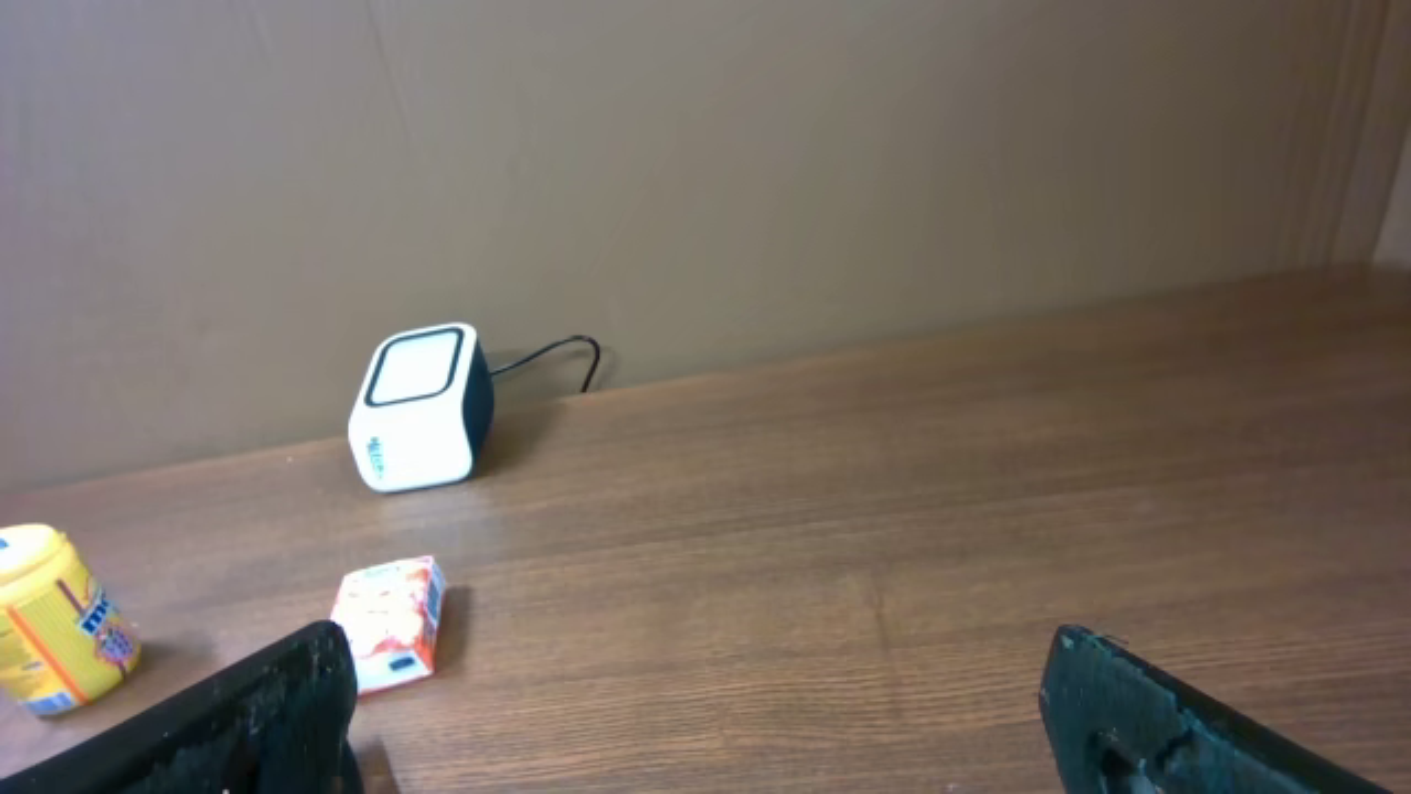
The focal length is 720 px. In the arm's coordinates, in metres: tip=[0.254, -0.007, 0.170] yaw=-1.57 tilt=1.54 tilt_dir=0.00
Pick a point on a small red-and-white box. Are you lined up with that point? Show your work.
Small red-and-white box: pixel (389, 594)
Spot straight below the gripper: below the picture
Gap right in the picture ≈ -0.197 m
Gap up in the picture ≈ 0.224 m
Picture right, in the arm's axes = (cos(yaw), sin(yaw)) = (cos(-1.57), sin(-1.57)) = (0.001, -1.000)
Picture up, in the arm's axes = (-sin(yaw), cos(yaw)) = (1.000, 0.001)
Move = gap right × picture right + gap up × picture up = -0.197 × (0.001, -1.000) + 0.224 × (1.000, 0.001) = (0.224, 0.197) m
Target = tip + move = (0.254, -0.007) + (0.224, 0.197) = (0.478, 0.190) m
Distance to move = √(0.224² + 0.197²) = 0.298 m
Lined up (within 0.02 m)? 0.298 ≥ 0.02, so no
